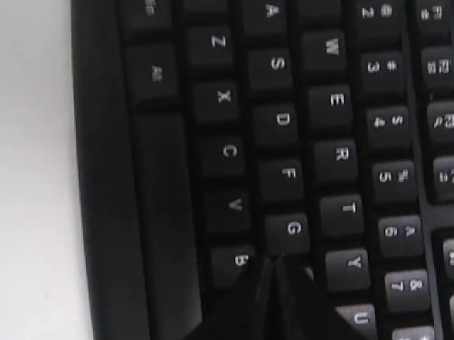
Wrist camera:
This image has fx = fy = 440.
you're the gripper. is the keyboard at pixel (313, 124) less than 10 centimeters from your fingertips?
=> yes
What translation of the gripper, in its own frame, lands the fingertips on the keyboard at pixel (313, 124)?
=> right 1.4 centimeters, up 4.1 centimeters, forward 4.6 centimeters
